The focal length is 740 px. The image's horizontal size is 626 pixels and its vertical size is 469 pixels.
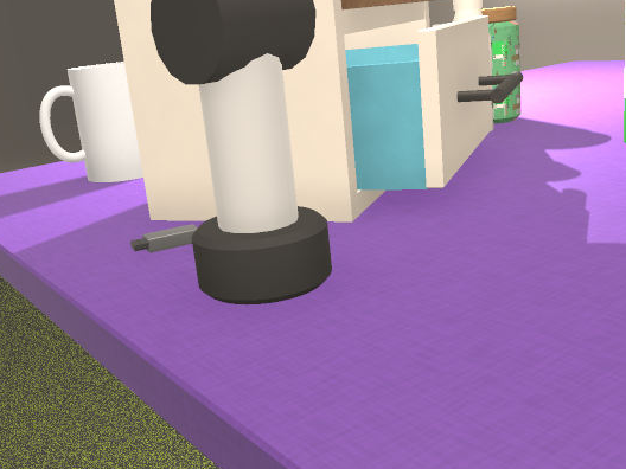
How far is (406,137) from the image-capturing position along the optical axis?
0.51 meters

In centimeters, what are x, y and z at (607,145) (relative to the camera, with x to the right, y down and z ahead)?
(26.5, -8.1, 67.1)

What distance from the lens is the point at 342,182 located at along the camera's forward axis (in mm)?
507

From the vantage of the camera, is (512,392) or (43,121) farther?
(43,121)

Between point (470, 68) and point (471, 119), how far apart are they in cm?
4.1

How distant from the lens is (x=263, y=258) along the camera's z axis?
14.58 inches

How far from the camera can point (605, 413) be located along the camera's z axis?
0.25m

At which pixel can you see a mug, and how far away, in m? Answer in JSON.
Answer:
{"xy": [98, 122], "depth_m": 0.724}

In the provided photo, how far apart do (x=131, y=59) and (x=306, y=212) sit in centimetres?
21.4

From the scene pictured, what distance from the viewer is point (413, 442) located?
0.25m

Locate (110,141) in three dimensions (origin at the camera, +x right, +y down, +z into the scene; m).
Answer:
(-0.200, -0.092, 0.728)

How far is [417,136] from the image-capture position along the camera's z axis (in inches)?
19.87

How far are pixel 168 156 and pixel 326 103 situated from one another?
5.24 inches

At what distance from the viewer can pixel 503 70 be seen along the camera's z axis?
0.82 meters

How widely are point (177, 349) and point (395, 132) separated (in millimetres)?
243

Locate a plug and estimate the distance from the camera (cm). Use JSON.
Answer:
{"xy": [165, 239], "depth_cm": 49.0}

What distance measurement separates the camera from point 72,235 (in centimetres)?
55.5
